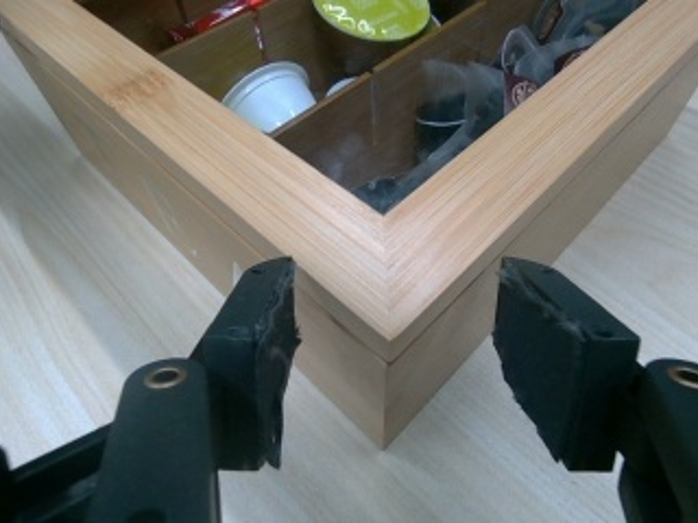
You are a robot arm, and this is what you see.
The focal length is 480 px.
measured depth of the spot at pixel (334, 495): 15.7 cm
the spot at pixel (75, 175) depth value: 25.5 cm
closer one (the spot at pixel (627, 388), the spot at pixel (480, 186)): The spot at pixel (627, 388)
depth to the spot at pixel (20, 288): 21.4 cm
